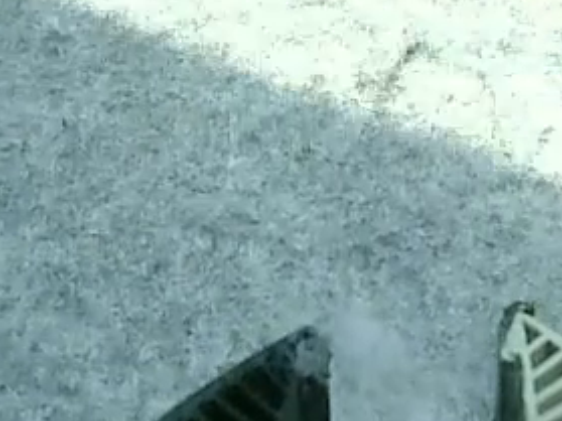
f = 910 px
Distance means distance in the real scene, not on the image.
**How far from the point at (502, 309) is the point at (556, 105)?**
Close to 4.8 cm.

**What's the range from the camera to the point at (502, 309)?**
Its depth is about 17.9 cm.

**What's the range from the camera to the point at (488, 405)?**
Roughly 17.3 cm from the viewpoint.

